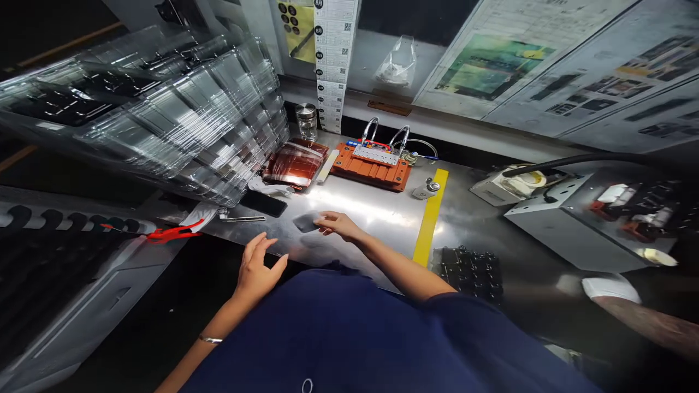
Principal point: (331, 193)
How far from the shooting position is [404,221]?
0.655 meters

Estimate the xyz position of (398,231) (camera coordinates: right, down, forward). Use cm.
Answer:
(25.5, 19.1, 64.9)

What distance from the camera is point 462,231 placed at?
65.2cm

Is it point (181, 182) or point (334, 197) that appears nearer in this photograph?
point (181, 182)

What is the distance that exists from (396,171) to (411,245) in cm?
36.4

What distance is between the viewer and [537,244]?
27.06 inches

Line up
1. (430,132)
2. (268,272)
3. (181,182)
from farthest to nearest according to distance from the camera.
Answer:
(430,132), (181,182), (268,272)

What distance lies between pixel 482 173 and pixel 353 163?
600mm

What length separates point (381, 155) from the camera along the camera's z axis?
2.087 ft

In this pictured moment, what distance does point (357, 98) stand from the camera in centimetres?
59.1

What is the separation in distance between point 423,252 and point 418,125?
1.956 ft

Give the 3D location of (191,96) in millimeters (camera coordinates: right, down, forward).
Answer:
(-259, -238, 317)

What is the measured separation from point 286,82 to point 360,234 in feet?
2.414

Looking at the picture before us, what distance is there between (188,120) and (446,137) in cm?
75.5

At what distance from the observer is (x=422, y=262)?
1.906 feet

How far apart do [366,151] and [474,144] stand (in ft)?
1.270

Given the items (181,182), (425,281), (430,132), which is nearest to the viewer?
(425,281)

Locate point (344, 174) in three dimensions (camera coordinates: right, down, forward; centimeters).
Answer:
(5.2, -10.0, 68.4)

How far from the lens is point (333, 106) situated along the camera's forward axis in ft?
2.005

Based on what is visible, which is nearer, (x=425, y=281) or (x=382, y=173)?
(x=425, y=281)

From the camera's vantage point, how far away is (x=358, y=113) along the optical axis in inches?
25.11

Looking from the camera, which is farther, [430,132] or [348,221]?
[430,132]

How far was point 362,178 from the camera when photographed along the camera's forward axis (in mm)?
669
